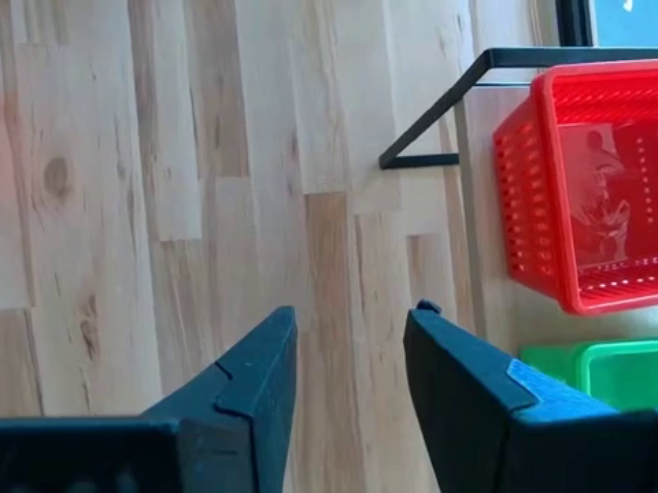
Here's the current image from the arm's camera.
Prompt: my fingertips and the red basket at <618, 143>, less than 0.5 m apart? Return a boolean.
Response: true

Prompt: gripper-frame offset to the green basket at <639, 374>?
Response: right by 0.197 m, then down by 0.117 m, then forward by 0.137 m

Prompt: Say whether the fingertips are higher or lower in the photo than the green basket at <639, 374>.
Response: higher

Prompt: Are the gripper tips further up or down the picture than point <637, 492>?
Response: up

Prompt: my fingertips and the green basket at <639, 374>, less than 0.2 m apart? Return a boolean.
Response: false

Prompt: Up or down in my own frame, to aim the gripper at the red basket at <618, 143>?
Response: up

